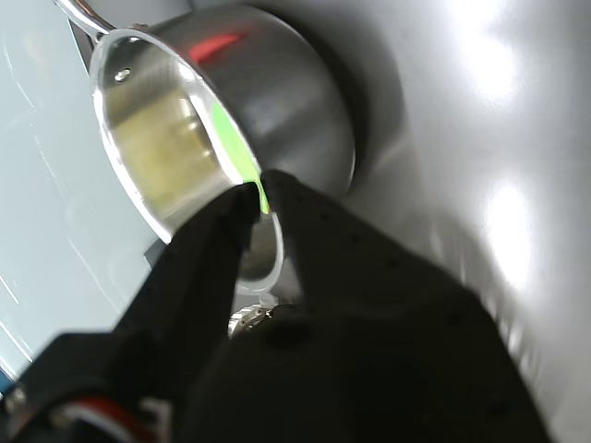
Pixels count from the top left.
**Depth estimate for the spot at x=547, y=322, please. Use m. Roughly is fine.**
0.23 m

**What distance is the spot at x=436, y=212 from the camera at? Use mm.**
261 mm

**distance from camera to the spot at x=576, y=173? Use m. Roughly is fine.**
0.17 m

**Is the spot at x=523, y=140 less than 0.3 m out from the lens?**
yes

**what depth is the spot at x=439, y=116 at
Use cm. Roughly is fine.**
22 cm

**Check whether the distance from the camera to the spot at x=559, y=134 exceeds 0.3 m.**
no

